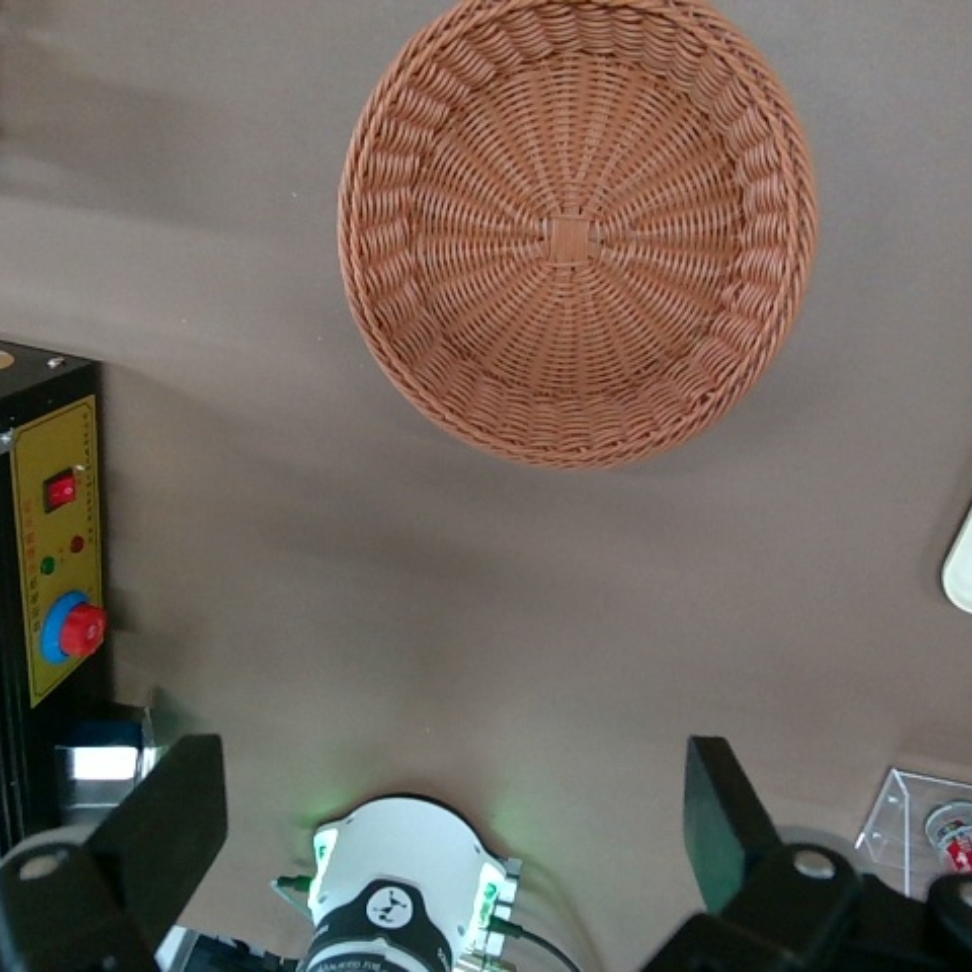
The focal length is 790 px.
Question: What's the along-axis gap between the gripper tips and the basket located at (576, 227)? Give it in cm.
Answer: Around 38.7 centimetres to go.

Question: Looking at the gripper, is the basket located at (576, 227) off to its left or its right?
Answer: Hmm, right.

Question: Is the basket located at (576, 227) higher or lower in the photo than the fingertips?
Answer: The basket located at (576, 227) is higher in the photo.

